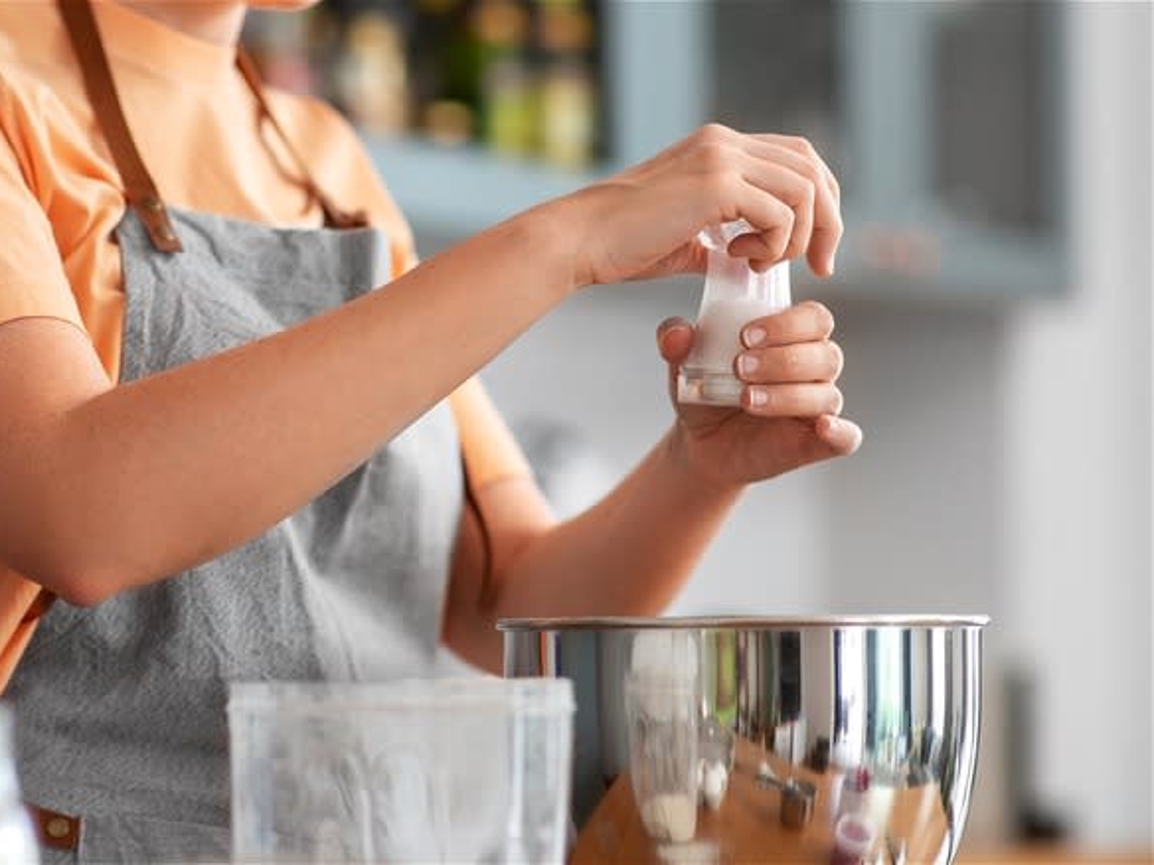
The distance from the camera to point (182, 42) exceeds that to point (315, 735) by 0.5 meters.
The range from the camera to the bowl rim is 1.5 meters.
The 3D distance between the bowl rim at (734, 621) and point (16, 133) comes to 0.5 meters.
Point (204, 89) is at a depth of 1.9 meters.
